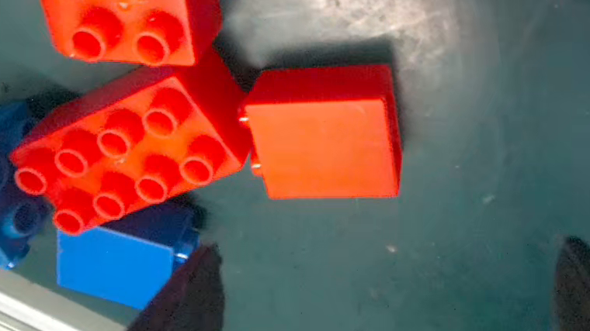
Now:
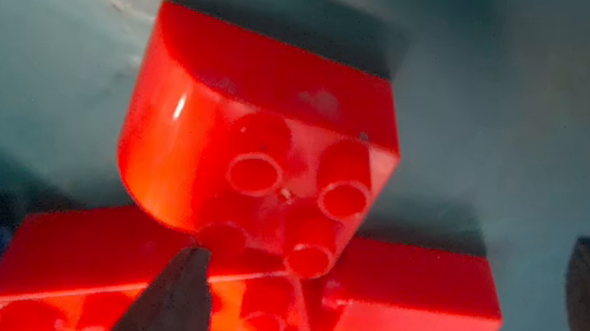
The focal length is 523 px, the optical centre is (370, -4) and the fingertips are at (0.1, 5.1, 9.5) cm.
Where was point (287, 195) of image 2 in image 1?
[130, 8]
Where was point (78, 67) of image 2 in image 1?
out of view
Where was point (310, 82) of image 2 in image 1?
out of view
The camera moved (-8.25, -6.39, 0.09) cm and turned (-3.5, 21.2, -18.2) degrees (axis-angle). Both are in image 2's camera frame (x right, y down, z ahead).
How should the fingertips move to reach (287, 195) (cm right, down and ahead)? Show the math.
Match in image 1: (130, 8)
Lens distortion: small
With the camera's turn undone = (130, 8) rotated by (3.5, -21.2, 18.2) degrees = (-149, -161)
Parallax in x = -149 − 287 = -436 px
Pixels from centre = -149 − 370 = -519 px
Depth = (focal length × move right − pixels from centre × move ahead) ÷ parallax = (523 × (-8.25) − (-519) × 0.09) ÷ (-436) = (-4314.75 − (-46.71)) ÷ (-436) = -4268.04 ÷ (-436) = 9.8 cm
Right of the camera ≈ -1.5 cm
Down from the camera ≈ 3.5 cm
From the fingertips = (right, down, depth) − fingertips = (-1.5, 3.5, 9.8) − (0.1, 5.1, 9.5) = (-1.6, -1.6, 0.3) cm
Between the fingers? maybe
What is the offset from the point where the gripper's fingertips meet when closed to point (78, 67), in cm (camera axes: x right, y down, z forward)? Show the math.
Match in image 1: out of view, so can't triangulate
Depth by eye ≈ 10.3 cm
Right of the camera = (x − centre x) × depth ÷ focal length = (78 − 370) × 10.3 ÷ 523 = -5.8 cm
Down from the camera = (y − centre y) × depth ÷ focal length = (67 − (-4)) × 10.3 ÷ 523 = 1.4 cm
From the fingertips = (right, down, depth) − fingertips = (-5.8, 1.4, 10.3) − (0.1, 5.1, 9.5) = (-5.9, -3.7, 0.8) cm
Between the fingers? no
